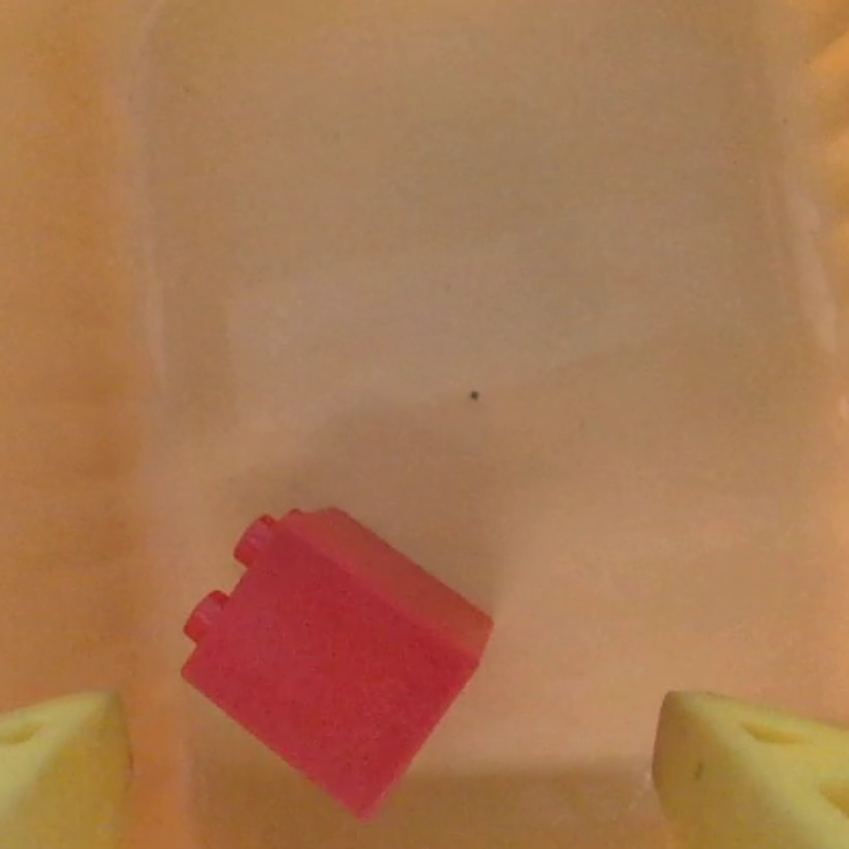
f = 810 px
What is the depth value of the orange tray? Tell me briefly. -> The depth of the orange tray is 15.5 centimetres.
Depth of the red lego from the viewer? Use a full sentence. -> Looking through the camera, the red lego is about 12.5 centimetres away.
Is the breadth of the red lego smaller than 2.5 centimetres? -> nope
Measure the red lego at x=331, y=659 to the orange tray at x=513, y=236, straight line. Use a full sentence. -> The vector from the red lego to the orange tray has a length of 8.5 centimetres.
